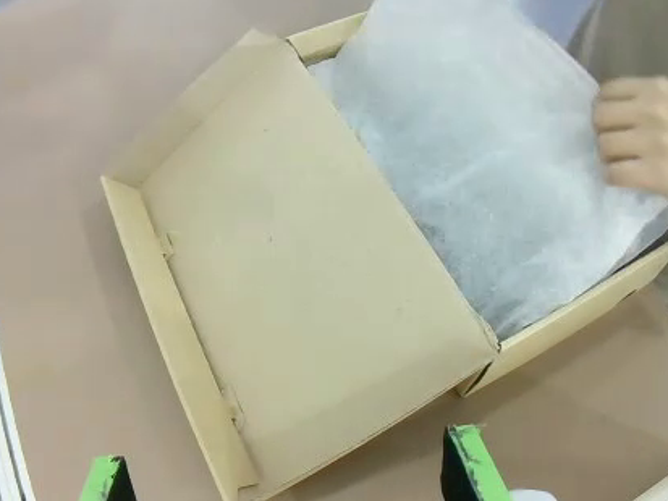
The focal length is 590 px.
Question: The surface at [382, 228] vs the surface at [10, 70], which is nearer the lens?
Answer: the surface at [382, 228]

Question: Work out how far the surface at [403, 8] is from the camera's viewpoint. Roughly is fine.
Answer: 49cm

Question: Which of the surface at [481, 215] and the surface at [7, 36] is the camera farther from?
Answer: the surface at [7, 36]

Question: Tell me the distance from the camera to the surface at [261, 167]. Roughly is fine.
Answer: 48cm

